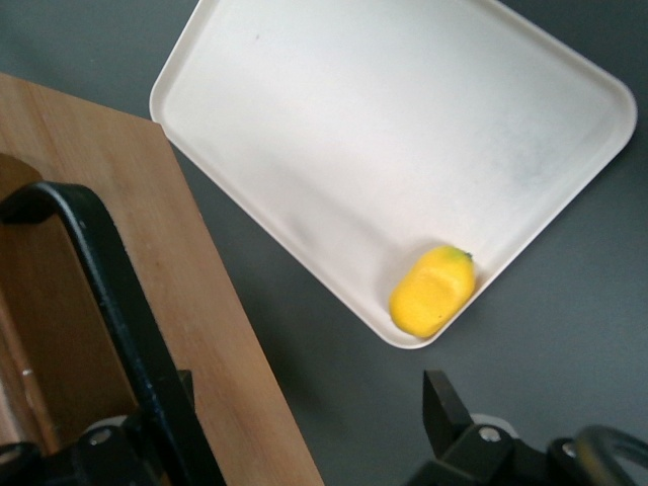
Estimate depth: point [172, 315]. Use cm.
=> Around 17.9 centimetres.
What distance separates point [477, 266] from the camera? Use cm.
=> Around 32.9 centimetres.
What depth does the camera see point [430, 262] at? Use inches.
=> Around 12.1 inches.
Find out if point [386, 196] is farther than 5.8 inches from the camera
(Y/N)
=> Y.
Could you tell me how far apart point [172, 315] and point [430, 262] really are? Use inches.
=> Around 7.9 inches.
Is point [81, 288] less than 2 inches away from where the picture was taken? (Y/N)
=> N.
